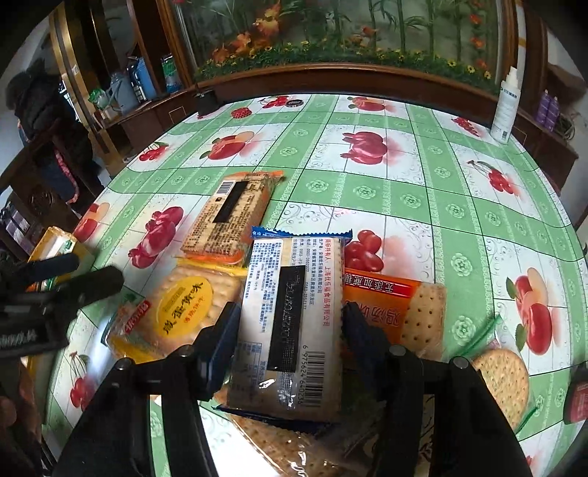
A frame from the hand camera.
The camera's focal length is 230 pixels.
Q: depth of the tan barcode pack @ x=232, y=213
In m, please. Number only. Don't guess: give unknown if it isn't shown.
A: 0.187
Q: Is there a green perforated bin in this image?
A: no
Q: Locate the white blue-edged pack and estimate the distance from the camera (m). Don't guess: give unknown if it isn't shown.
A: x=290, y=323, 0.108 meters
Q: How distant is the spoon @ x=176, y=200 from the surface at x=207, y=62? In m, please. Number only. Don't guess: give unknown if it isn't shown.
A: unknown
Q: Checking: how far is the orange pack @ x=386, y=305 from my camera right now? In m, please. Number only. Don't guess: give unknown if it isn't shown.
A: 0.122
